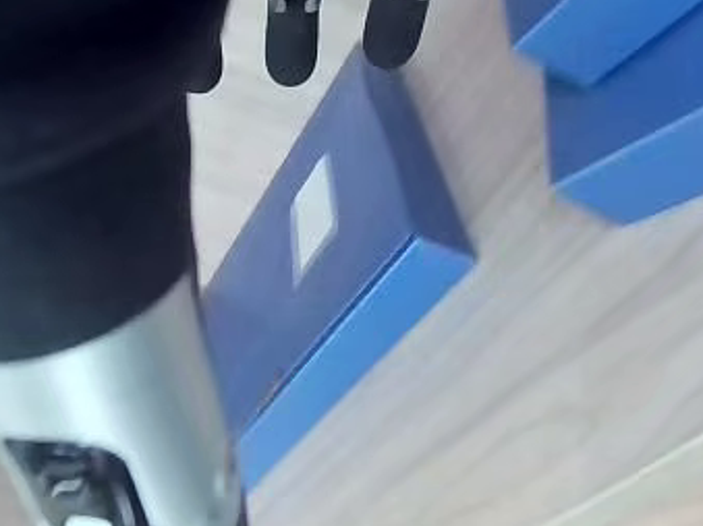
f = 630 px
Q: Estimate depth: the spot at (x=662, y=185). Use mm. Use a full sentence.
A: The distance from the camera to the spot at (x=662, y=185) comes out to 223 mm.
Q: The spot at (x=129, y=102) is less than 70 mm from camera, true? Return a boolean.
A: True
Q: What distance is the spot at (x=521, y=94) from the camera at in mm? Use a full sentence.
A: The depth of the spot at (x=521, y=94) is 304 mm.
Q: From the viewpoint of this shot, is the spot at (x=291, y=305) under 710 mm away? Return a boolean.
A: True
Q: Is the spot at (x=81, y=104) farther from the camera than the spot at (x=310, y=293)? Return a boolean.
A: False
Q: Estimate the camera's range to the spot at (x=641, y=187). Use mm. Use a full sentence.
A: The photo places the spot at (x=641, y=187) at a depth of 225 mm.
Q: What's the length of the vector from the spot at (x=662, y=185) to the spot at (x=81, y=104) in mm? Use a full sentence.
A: The straight-line distance between the spot at (x=662, y=185) and the spot at (x=81, y=104) is 211 mm.
